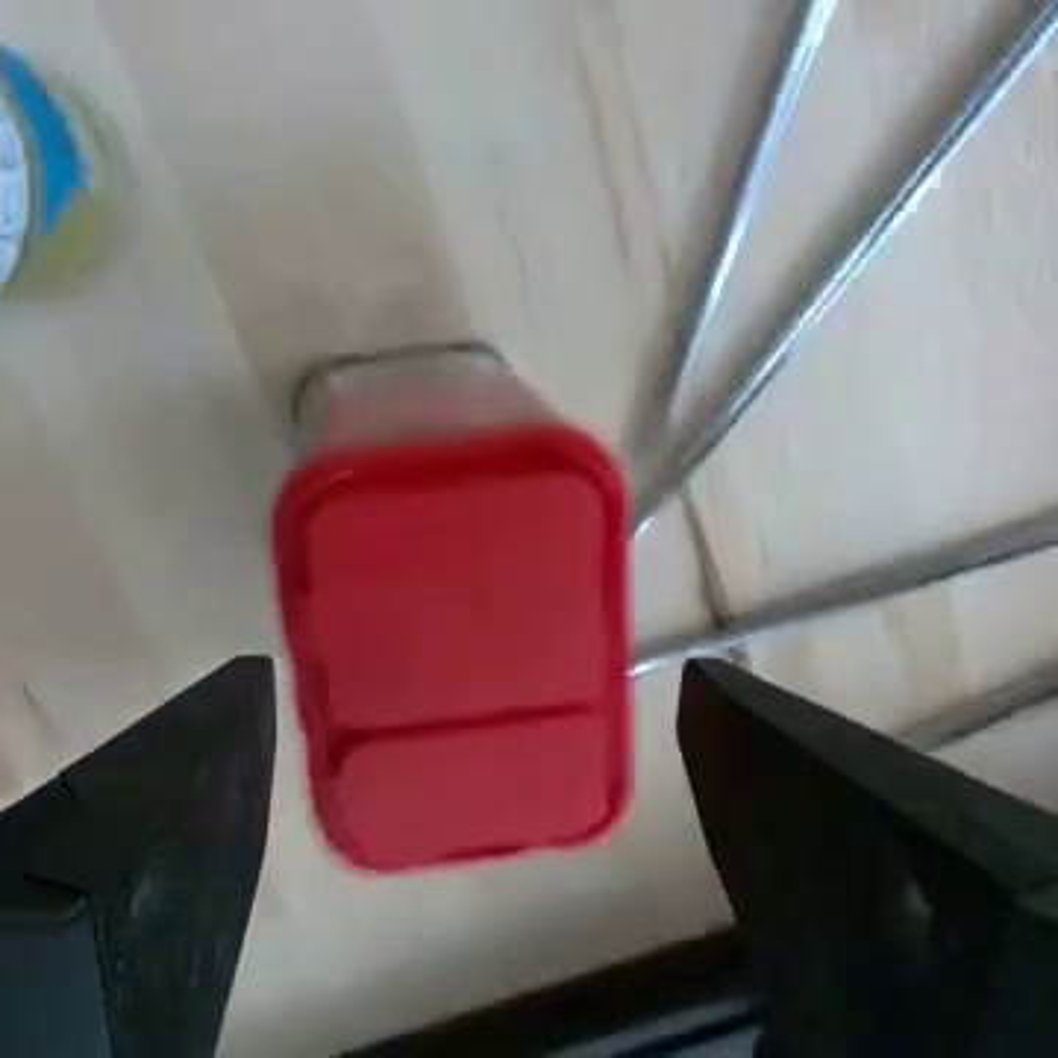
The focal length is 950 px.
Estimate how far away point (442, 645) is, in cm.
12.7
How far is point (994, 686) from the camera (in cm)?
23.7
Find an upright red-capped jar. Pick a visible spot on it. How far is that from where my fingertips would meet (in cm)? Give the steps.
Where the fingertips would meet: at (485, 696), depth: about 10.9 cm
Upright red-capped jar: at (451, 648), depth: about 12.7 cm
Forward = object depth - fingertip depth = 12.7 - 10.9 = 1.8 cm
Right of the fingertips: about -0.3 cm
Down from the fingertips: about -0.3 cm
Total distance = sqrt(forward^2 + right^2 + down^2) = sqrt(1.8^2 + (-0.3)^2 + (-0.3)^2) = 1.8 cm
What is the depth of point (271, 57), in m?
0.18
